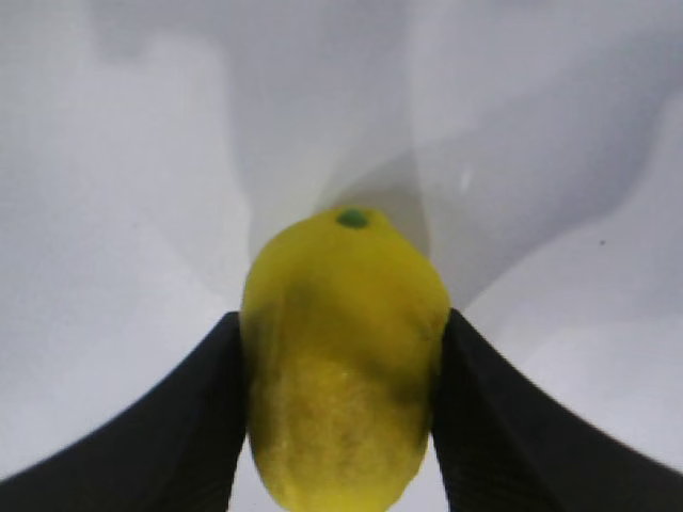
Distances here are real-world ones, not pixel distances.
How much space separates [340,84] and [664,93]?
66 mm

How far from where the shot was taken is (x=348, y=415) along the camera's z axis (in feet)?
0.305

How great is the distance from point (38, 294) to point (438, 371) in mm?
111

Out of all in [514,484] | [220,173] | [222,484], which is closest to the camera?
[514,484]

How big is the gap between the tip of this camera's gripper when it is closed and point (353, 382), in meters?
0.028

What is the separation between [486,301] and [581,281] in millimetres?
23

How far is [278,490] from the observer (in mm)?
99

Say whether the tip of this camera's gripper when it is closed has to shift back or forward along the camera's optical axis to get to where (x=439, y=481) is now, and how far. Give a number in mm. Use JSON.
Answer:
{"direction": "forward", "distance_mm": 46}

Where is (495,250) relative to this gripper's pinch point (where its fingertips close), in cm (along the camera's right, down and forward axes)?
(3.8, -2.2, 0.6)

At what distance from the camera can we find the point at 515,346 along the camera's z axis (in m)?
0.141

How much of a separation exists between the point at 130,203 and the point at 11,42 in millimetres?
42

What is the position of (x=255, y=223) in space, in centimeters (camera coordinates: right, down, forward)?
(-2.2, -0.3, 12.9)

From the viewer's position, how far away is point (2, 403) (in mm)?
168

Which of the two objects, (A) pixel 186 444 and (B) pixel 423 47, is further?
(B) pixel 423 47

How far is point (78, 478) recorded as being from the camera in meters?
0.061

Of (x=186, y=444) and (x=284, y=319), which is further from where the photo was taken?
(x=284, y=319)

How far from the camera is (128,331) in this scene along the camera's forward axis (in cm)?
14.9

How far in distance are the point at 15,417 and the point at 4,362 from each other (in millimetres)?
25

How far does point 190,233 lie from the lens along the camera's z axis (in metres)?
0.132

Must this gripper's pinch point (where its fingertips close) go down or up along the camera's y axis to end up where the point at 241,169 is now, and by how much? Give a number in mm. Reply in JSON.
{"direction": "up", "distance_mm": 41}

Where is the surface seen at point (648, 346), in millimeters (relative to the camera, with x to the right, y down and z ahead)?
(81, 29, 140)

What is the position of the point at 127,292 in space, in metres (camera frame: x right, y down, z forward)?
(-0.059, 0.015, 0.143)

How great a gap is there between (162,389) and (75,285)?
7.4 cm

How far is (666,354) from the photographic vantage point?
5.56 inches

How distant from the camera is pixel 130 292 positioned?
0.143m

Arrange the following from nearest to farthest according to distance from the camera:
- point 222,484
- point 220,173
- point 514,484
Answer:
1. point 514,484
2. point 222,484
3. point 220,173

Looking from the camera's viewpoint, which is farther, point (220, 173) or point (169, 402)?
point (220, 173)
